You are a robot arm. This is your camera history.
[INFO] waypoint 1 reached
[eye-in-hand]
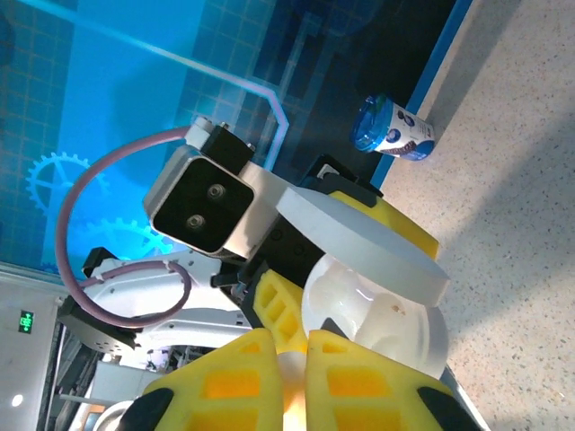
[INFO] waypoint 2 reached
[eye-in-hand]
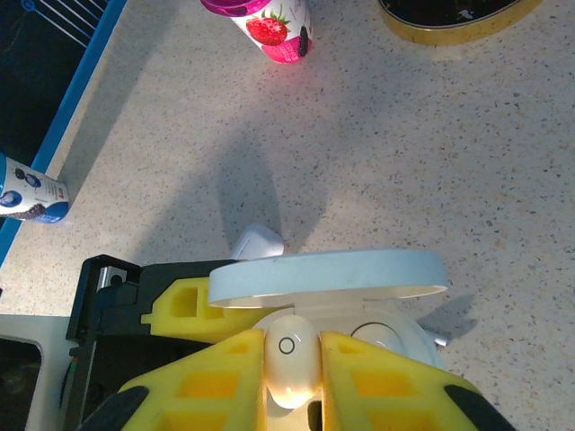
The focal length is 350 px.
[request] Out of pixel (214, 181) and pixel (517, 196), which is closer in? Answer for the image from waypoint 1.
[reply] pixel (214, 181)
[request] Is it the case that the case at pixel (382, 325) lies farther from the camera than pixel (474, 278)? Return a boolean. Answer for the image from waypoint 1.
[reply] false
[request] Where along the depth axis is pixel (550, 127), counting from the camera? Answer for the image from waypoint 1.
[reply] 0.361m
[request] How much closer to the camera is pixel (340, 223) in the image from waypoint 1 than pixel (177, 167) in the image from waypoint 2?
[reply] 0.331m
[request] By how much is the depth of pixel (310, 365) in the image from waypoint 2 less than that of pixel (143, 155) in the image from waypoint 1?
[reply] 0.593m
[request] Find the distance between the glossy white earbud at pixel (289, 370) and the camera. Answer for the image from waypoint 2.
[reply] 0.084m
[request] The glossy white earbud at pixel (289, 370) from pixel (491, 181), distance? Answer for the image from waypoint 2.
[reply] 0.245m
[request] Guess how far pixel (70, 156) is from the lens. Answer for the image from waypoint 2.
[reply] 0.538m
